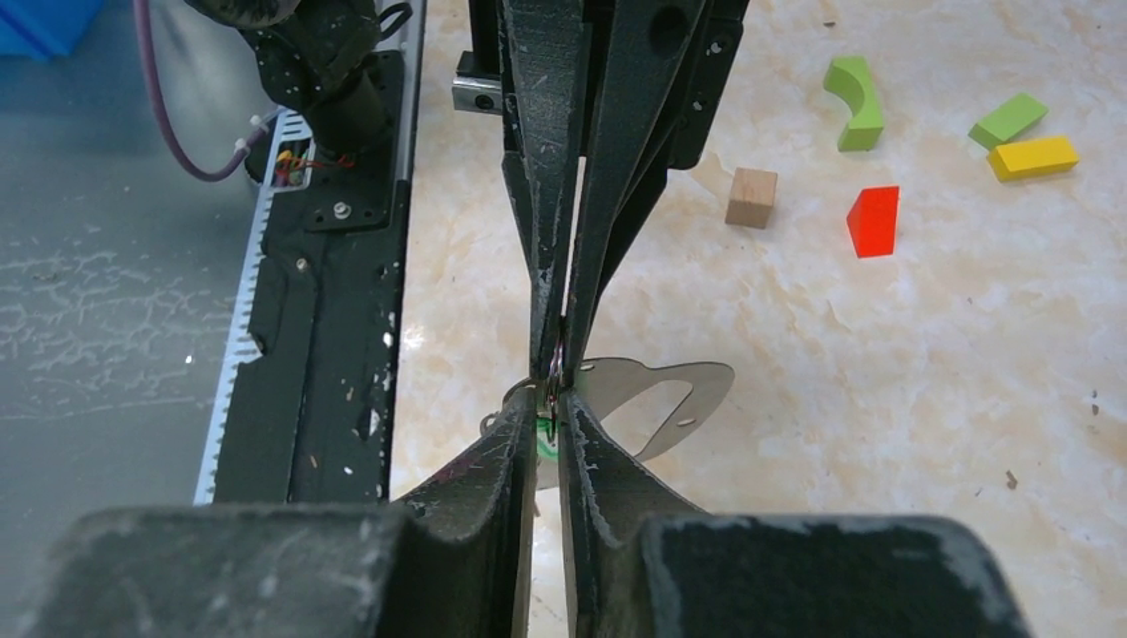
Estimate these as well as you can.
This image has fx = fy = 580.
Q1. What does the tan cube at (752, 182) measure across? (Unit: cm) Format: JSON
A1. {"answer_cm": 3.1}

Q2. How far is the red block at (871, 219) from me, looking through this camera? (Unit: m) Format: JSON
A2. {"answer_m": 0.400}

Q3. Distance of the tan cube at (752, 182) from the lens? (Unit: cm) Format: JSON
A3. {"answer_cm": 40.9}

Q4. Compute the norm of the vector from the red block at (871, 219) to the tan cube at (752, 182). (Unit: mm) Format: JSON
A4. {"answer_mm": 85}

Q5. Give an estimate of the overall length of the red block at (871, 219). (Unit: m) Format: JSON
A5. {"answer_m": 0.048}

